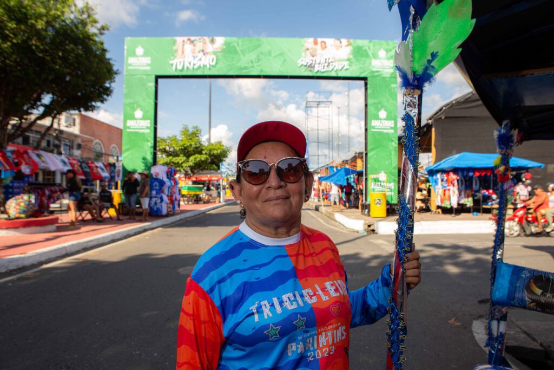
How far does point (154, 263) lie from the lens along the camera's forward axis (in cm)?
647

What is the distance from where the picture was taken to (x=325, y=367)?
1.28 meters

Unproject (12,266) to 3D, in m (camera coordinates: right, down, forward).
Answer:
(-4.79, 1.47, 5.87)

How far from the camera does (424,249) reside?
7938 millimetres

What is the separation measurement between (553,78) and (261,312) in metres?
3.15

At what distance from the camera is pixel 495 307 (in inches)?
105

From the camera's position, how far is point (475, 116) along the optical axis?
16.8 meters

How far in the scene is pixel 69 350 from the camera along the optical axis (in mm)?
3068

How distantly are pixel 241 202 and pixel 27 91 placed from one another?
12.2m

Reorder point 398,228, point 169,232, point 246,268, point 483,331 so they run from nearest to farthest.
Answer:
1. point 246,268
2. point 398,228
3. point 483,331
4. point 169,232

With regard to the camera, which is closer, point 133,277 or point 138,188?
point 133,277

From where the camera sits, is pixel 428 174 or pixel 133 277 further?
pixel 428 174

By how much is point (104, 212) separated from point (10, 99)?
6438mm

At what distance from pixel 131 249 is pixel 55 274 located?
7.67 ft

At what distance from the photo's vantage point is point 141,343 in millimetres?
3203

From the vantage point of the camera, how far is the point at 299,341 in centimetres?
124

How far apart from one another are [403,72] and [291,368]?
1.34m

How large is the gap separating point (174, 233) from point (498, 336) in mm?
9492

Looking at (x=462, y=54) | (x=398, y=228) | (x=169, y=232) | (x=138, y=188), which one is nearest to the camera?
(x=398, y=228)

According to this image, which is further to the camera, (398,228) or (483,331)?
(483,331)

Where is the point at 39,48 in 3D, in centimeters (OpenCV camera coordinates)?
(-659, -378, 897)

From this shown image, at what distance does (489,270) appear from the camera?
590cm

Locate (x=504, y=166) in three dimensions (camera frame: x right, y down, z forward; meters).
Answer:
(2.36, -0.20, 3.36)
